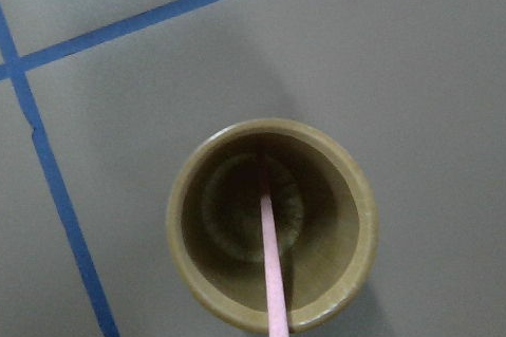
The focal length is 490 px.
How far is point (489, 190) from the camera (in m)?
0.323
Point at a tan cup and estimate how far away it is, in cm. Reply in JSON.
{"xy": [177, 224], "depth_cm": 20.0}
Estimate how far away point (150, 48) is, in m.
0.318
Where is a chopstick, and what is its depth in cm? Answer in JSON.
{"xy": [272, 285], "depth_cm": 18.5}
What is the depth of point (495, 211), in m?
0.322
